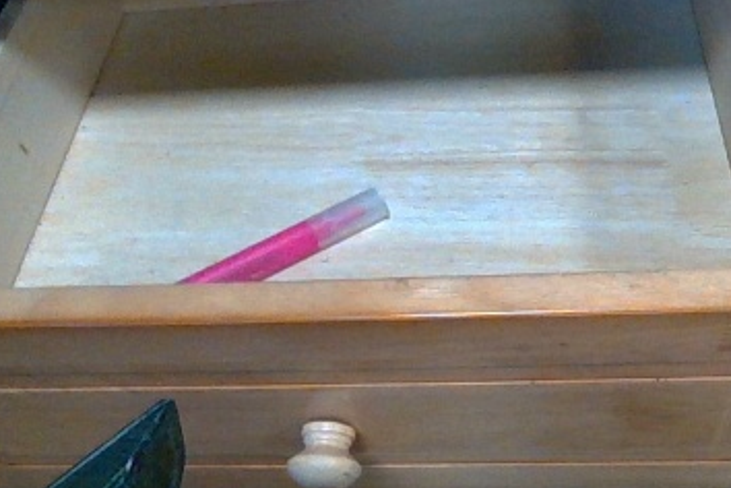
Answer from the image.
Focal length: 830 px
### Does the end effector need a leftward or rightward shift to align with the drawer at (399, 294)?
left

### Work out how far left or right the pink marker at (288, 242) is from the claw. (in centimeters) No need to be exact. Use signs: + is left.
+8

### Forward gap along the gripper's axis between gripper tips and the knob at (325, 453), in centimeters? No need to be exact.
12

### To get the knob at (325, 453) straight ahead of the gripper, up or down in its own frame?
down

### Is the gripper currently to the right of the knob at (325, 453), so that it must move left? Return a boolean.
true

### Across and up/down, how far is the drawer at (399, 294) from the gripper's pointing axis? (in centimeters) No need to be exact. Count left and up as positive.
+2, -6

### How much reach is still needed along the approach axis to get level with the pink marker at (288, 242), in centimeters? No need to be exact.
24

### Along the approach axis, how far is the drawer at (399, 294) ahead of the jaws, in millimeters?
110

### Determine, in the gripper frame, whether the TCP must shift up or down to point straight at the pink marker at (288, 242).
down

